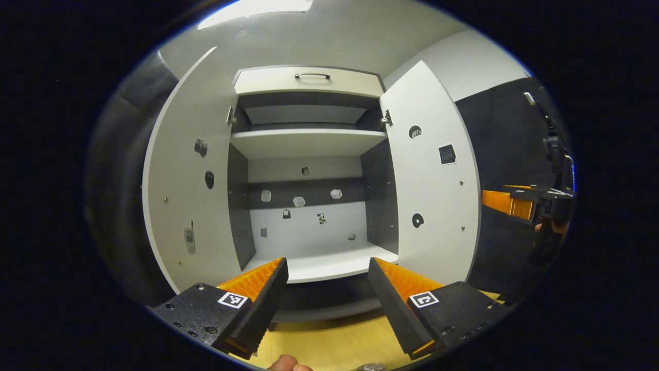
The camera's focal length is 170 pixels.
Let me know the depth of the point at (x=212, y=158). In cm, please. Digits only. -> 26.7
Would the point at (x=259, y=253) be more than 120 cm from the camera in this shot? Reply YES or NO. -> NO
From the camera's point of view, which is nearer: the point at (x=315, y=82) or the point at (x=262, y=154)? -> point at (x=315, y=82)
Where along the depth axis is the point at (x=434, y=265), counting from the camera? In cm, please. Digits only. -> 26.7
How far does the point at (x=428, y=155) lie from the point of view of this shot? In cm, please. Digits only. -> 30.4
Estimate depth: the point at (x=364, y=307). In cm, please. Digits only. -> 36.7
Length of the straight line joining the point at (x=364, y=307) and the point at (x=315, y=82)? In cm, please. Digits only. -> 79.0
